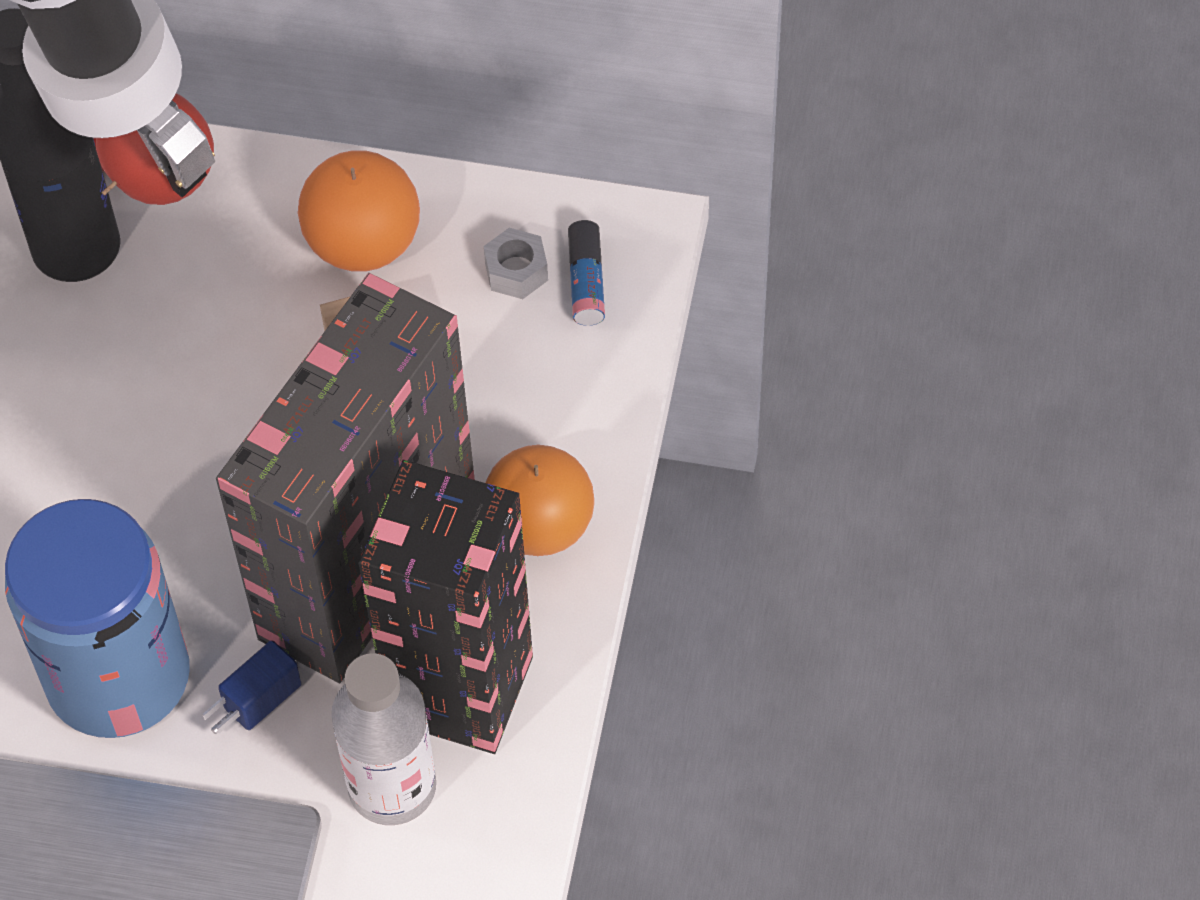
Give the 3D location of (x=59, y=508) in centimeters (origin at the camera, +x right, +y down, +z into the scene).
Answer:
(-31.1, 3.4, 172.4)

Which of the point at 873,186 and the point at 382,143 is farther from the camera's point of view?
the point at 873,186

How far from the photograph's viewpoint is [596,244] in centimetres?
196.9

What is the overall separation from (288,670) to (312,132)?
2.613ft

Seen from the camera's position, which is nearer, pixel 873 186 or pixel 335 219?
pixel 335 219

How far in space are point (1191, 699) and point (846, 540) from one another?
1.139 feet

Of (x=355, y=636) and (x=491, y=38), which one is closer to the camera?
(x=355, y=636)

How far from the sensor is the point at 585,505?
1838 millimetres

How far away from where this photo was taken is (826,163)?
3.015 metres

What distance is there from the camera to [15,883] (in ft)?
5.762

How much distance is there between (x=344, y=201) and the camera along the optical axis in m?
1.925

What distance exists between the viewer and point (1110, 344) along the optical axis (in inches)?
114.20

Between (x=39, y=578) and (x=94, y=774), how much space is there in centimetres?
15.1

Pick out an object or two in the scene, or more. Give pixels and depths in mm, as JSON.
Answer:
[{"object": "battery", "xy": [586, 273], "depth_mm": 1954}, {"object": "box", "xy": [341, 467], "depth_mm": 1673}]

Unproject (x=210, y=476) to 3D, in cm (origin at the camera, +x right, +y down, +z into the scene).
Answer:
(-24.8, 1.7, 190.6)

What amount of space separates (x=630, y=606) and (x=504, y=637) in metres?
1.038

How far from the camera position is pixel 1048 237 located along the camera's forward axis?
296.5cm

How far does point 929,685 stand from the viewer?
2.721 metres
